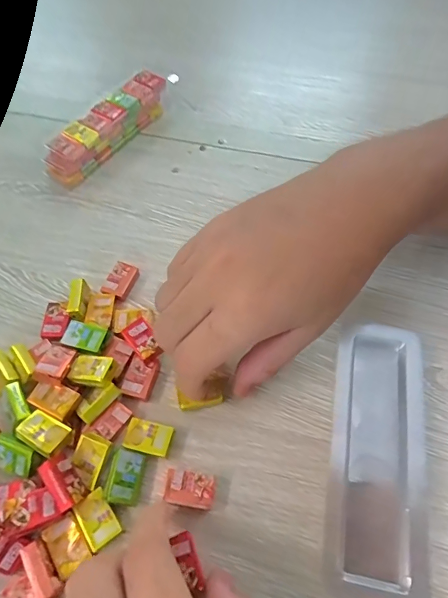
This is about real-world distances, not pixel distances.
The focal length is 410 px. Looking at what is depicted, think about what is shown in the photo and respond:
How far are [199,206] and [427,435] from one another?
22.5 centimetres

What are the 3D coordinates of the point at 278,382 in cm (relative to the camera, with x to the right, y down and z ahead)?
(3.3, 5.1, 25.0)

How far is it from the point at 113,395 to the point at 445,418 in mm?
191

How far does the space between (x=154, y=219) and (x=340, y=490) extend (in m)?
0.227

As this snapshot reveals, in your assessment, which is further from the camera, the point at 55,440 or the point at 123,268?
the point at 123,268

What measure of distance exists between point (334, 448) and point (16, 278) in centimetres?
24.3

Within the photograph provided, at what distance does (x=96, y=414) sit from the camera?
0.231m

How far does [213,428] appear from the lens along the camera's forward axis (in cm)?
23.7

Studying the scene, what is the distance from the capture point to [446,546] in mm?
204

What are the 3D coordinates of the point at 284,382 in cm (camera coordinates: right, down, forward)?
(3.7, 5.1, 25.0)

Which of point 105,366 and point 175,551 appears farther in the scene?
point 105,366

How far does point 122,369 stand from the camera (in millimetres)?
249

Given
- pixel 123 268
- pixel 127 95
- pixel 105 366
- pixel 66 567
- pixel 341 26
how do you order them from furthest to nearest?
pixel 341 26
pixel 127 95
pixel 123 268
pixel 105 366
pixel 66 567

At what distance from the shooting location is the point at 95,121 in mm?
345

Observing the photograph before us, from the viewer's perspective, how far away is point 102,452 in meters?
0.218

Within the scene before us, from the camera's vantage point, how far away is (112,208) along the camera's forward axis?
1.084 ft

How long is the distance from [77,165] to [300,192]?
21.6 centimetres

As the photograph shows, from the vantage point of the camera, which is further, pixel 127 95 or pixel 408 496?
pixel 127 95

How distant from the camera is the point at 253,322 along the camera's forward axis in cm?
18.7

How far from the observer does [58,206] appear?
0.333 metres

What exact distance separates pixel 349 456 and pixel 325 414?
2.6 cm

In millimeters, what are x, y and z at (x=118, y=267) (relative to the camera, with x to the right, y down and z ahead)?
(-74, -22, 289)

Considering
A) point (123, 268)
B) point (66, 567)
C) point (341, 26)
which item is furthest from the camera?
point (341, 26)
